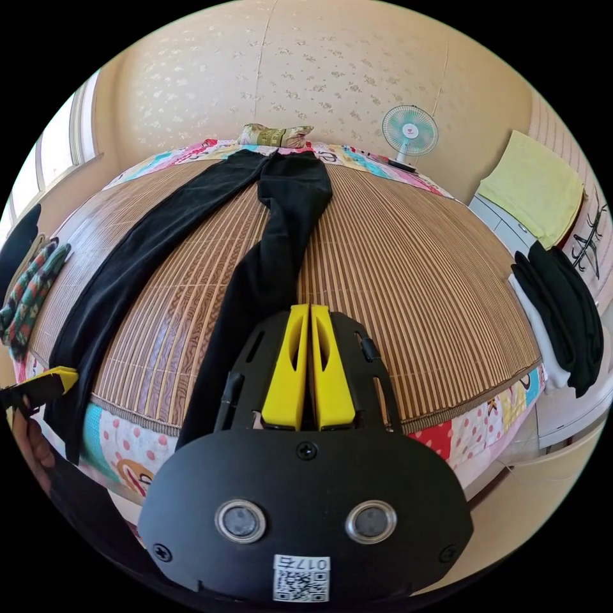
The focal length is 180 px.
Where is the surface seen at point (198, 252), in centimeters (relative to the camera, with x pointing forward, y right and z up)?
(24.5, -17.3, 9.6)

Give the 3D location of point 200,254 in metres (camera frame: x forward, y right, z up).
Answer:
(0.243, -0.166, 0.091)

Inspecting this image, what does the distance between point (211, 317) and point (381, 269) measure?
249 mm

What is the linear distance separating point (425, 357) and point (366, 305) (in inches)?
3.90

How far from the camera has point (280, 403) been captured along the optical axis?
63 mm

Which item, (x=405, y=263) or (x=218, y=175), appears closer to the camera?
(x=405, y=263)

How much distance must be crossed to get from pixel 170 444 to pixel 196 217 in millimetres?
380

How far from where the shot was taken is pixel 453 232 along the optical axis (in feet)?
1.417

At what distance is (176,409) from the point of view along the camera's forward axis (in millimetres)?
124

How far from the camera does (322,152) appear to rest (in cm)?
84.1

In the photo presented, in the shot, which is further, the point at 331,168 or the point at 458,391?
the point at 331,168

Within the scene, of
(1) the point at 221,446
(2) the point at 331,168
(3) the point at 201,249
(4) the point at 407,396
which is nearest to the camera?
(1) the point at 221,446

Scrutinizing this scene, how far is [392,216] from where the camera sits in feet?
1.325

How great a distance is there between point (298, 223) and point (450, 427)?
0.362m

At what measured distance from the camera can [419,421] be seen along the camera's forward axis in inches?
5.62

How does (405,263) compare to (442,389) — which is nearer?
(442,389)

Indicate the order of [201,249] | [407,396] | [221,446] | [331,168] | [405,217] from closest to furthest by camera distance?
[221,446]
[407,396]
[201,249]
[405,217]
[331,168]

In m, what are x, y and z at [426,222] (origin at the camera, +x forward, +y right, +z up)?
(0.424, 0.356, 0.268)

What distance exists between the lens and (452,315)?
0.233 meters

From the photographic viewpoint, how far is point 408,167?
961mm

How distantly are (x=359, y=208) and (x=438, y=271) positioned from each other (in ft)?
0.796

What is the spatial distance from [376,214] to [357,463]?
47.9 centimetres

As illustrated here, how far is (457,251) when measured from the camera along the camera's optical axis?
14.25 inches
